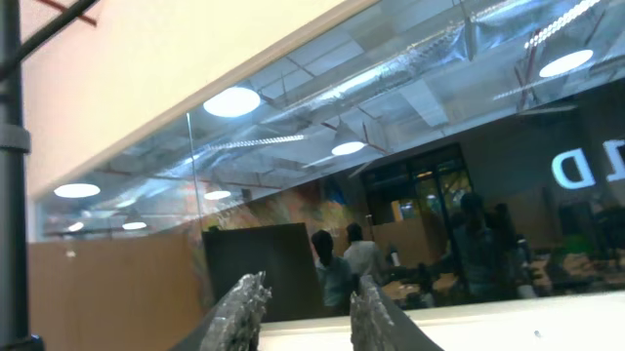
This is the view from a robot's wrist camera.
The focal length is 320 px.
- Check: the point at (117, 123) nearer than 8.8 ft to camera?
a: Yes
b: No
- a
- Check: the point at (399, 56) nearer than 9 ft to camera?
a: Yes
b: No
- a
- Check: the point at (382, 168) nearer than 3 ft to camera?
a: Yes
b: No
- b
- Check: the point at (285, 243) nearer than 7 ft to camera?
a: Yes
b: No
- a
